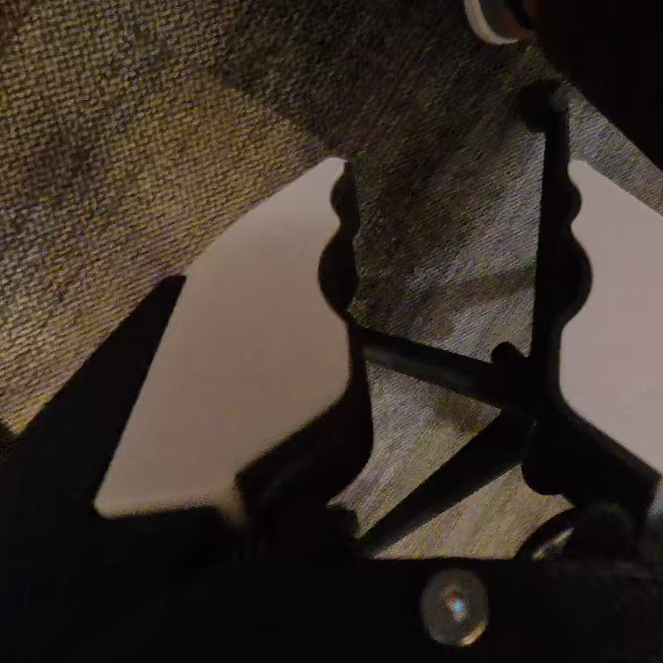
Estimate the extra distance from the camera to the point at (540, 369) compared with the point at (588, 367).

243 mm.

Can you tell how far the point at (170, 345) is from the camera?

89 mm.

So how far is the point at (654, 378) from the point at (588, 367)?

9 mm.

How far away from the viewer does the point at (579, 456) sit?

71 mm.

